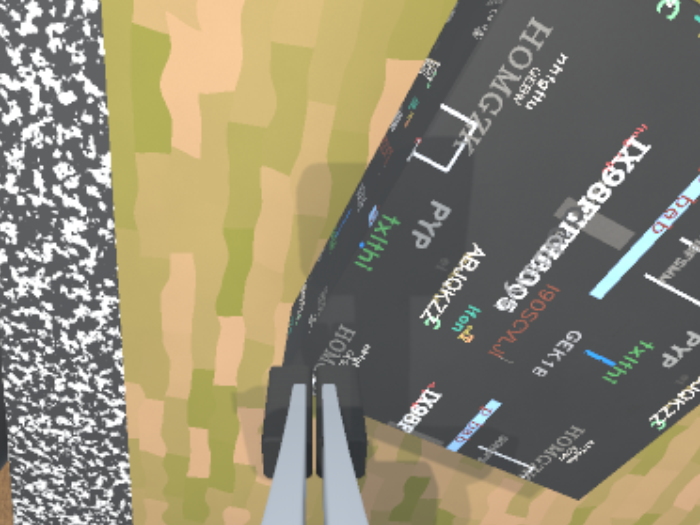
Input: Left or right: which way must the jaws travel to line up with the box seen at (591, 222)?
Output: right
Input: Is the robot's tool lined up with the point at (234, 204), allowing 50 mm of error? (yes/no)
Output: yes
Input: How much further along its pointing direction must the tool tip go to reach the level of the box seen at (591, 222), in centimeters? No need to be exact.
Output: 5 cm
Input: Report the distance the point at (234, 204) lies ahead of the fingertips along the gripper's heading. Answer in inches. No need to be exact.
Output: 4 in
